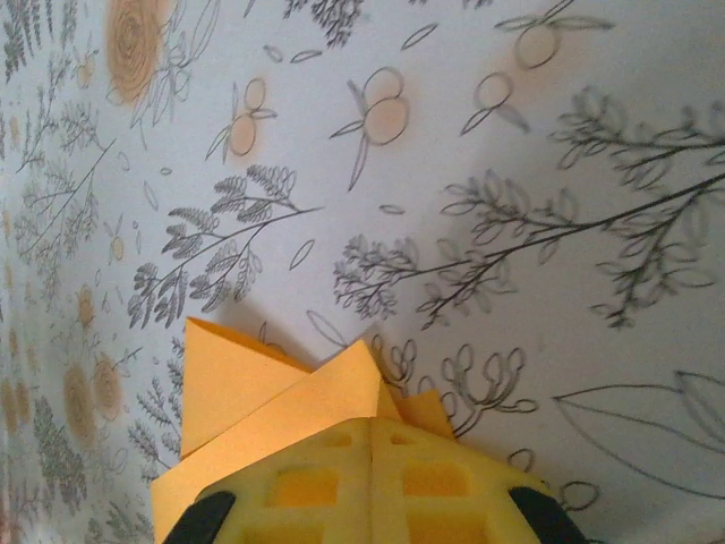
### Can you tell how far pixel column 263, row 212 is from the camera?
11.5 cm

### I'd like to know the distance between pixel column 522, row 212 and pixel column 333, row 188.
4.3 cm

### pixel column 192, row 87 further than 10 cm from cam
yes

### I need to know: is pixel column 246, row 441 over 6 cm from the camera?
yes

